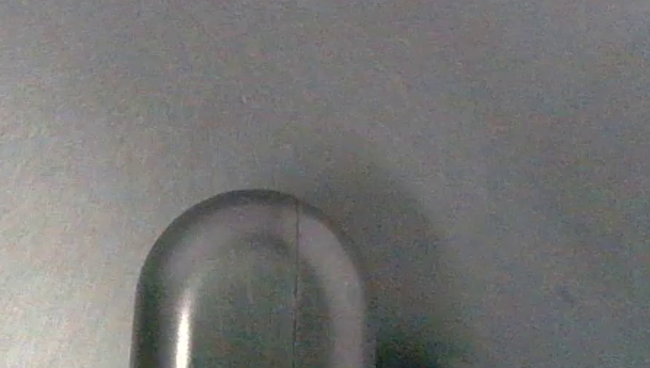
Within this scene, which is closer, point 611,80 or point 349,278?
point 349,278

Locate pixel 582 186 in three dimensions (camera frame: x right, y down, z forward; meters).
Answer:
(0.062, 0.000, 0.165)

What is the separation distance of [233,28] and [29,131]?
0.187 ft

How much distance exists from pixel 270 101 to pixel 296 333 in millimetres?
75

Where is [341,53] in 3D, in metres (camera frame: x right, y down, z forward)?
(0.004, -0.033, 0.161)

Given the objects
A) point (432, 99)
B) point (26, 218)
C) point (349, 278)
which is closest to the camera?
point (349, 278)

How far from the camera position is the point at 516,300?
15.8 centimetres

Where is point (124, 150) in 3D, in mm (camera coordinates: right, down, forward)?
(-49, -8, 148)

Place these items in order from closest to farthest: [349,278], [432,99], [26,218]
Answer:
[349,278] → [26,218] → [432,99]

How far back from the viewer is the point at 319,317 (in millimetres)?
96

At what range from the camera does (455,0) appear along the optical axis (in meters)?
0.168

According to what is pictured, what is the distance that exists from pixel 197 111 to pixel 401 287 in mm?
64

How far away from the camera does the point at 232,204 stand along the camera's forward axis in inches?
3.94

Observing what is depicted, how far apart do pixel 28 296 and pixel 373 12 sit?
0.360 feet

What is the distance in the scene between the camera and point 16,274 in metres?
0.139

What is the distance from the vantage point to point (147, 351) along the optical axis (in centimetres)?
9.3

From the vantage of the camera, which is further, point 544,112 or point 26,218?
point 544,112

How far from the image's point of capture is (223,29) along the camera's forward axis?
157mm

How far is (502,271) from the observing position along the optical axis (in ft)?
0.519

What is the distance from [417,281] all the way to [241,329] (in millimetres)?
70

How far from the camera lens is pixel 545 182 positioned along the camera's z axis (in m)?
0.163

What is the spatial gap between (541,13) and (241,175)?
3.51 inches
